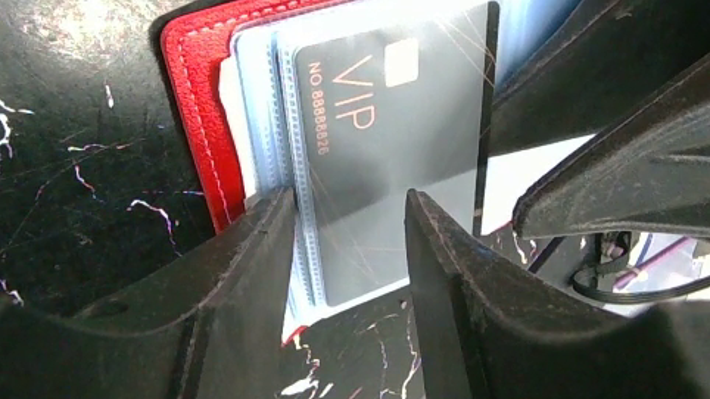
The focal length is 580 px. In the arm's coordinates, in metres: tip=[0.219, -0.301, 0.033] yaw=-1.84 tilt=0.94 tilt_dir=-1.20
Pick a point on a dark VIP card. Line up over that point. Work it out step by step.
Dark VIP card: pixel (396, 97)
Going straight down, the gripper lands at: (334, 196)
Gap right in the picture ≈ 0.012 m
Gap up in the picture ≈ 0.026 m
Picture right, in the arm's axes = (cos(yaw), sin(yaw)) = (cos(-1.84), sin(-1.84)) = (-0.266, -0.964)
Picture up, in the arm's axes = (-sin(yaw), cos(yaw)) = (0.964, -0.266)
Move = gap right · picture right + gap up · picture up = 0.012 · (-0.266, -0.964) + 0.026 · (0.964, -0.266) = (0.022, -0.018) m
New position = tip + move = (0.219, -0.301) + (0.022, -0.018) = (0.241, -0.319) m
Distance to move = √(0.022² + (-0.018)²) = 0.028 m
Lined up before the move (within 0.02 m)? 0.028 ≥ 0.02, so no
